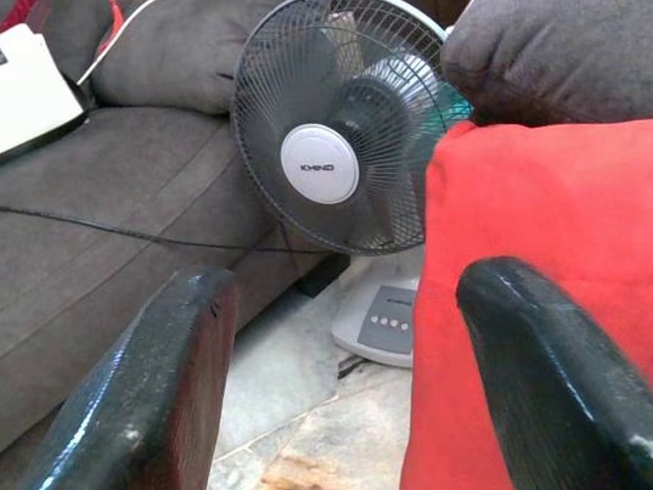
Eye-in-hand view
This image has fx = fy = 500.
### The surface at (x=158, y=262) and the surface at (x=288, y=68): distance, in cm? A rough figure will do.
31cm.

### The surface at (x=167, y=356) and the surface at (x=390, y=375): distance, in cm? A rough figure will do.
79cm.

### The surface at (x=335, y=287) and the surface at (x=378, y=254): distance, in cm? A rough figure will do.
36cm.

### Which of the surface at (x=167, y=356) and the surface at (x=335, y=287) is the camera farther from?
The surface at (x=335, y=287).

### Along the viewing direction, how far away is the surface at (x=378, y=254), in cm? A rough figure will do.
67cm.

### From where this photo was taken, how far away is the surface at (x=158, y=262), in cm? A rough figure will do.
67cm.

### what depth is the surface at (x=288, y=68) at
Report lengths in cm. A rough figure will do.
59cm.

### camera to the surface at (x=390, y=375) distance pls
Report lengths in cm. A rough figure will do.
82cm.

